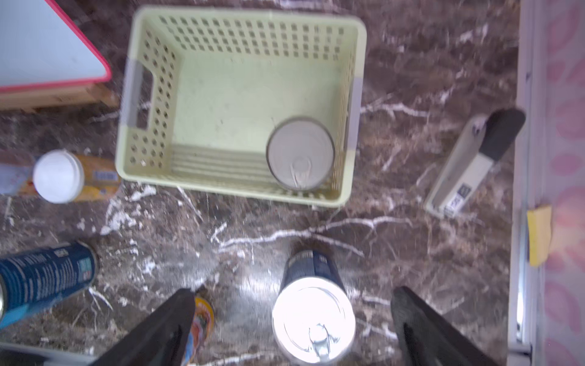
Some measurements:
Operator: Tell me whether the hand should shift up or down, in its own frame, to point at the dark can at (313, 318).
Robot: down
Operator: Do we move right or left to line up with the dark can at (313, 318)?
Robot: right
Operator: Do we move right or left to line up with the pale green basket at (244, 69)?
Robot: left
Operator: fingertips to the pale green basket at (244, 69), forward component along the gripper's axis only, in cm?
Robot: 31.8 cm
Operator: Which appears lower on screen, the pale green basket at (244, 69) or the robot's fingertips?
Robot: the robot's fingertips
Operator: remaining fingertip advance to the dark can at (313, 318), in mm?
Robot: 71 mm
